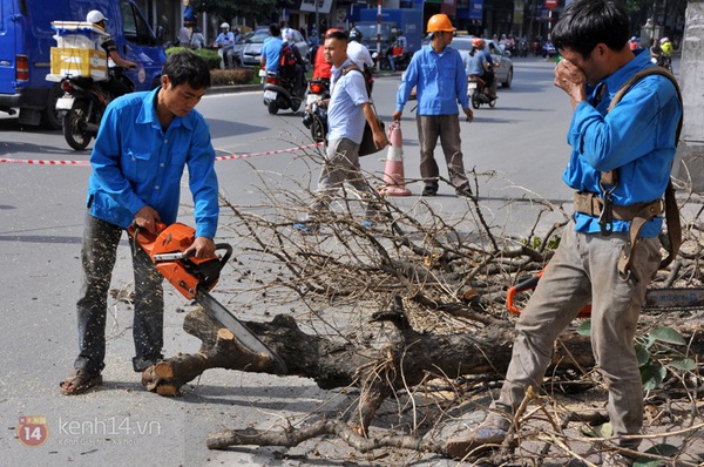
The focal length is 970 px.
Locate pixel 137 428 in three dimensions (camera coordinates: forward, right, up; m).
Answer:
(4.36, -0.96, -0.88)

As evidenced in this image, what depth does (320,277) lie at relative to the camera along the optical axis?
5477 millimetres

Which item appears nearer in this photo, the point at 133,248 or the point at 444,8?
the point at 133,248

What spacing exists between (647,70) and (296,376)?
7.55 ft

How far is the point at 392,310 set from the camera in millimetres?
4414

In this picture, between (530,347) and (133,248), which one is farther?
(133,248)

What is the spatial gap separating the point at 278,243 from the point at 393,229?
2.48 feet

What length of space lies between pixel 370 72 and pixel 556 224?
358 inches

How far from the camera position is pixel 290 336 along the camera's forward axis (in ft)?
15.0

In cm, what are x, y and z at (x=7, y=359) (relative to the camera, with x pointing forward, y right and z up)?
(515, -183, -67)

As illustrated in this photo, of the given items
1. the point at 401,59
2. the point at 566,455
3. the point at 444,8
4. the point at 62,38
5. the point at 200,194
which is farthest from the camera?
the point at 444,8

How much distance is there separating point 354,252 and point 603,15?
93.2 inches

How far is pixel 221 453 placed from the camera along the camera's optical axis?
4.14 meters

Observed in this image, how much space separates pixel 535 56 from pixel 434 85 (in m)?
65.6

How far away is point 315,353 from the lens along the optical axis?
454 centimetres

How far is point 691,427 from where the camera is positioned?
354 centimetres

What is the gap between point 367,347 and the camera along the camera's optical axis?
4633 millimetres

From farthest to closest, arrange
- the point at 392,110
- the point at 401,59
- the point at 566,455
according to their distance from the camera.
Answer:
1. the point at 401,59
2. the point at 392,110
3. the point at 566,455

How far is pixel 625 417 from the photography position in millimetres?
3652

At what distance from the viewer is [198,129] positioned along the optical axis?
4.84 metres

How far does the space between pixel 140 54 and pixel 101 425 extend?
44.2 ft

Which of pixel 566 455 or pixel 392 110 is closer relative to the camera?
pixel 566 455

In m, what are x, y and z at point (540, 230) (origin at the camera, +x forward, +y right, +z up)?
(8.96, 1.74, 0.03)
